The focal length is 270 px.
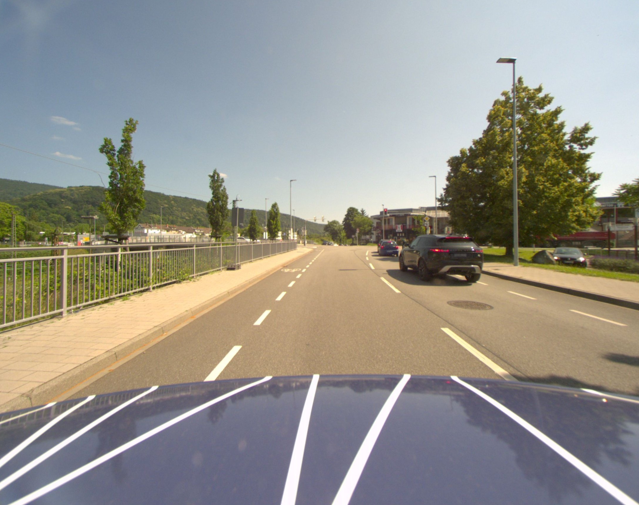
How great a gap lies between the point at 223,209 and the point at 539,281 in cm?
1486

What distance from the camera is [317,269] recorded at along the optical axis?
14677mm

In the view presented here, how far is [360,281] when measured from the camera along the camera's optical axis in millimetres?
10511

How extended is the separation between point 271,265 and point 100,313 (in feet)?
33.8

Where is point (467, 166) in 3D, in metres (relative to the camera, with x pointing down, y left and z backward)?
(-5.67, -9.75, -17.67)

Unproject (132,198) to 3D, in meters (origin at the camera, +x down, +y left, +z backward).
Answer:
(-1.67, 5.82, -8.22)

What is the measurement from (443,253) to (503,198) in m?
10.9

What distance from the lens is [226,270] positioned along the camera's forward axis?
14.3 meters

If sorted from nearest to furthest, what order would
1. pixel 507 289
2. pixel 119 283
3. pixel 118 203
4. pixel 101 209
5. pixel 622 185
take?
pixel 119 283, pixel 101 209, pixel 118 203, pixel 507 289, pixel 622 185

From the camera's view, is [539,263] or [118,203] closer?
[118,203]

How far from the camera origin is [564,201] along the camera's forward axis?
15.4 meters

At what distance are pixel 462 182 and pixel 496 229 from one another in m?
3.70

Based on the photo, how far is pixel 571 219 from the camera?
47.2ft

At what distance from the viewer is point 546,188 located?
15216mm

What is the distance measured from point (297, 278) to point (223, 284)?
10.3 ft

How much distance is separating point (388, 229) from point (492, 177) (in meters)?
48.9

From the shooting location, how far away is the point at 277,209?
2932 centimetres

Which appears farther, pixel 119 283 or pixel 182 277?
pixel 182 277

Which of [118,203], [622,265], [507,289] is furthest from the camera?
[622,265]

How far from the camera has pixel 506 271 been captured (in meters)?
12.7

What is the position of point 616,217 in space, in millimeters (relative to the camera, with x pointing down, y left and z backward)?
(-6189, -52562, -48051)

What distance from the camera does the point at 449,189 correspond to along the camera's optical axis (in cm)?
2107

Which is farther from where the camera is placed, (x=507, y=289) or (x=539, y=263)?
(x=539, y=263)
